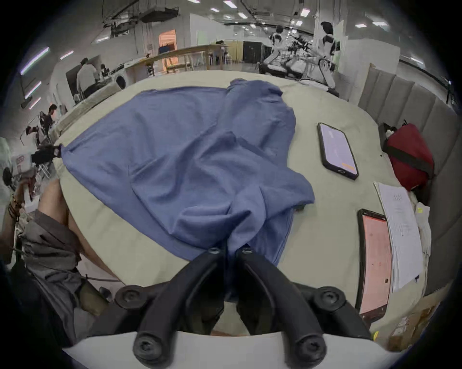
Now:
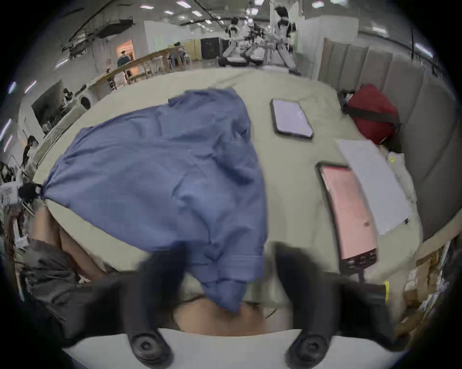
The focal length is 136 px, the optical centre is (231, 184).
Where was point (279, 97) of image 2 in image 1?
[325, 121]
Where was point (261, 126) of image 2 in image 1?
[310, 153]
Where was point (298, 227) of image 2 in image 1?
[330, 279]
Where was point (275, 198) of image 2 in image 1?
[317, 245]
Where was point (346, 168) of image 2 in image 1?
[382, 219]
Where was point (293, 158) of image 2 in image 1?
[339, 200]
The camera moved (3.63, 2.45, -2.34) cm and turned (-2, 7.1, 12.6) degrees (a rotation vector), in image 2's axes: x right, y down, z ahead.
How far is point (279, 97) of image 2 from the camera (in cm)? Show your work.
Same point in image 1: (325, 121)
Lens distortion: too large to triangulate
Estimated depth ≈ 33.6 cm
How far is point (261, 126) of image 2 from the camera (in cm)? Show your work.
Same point in image 1: (310, 153)
Lens distortion: too large to triangulate
Estimated depth ≈ 23.8 cm
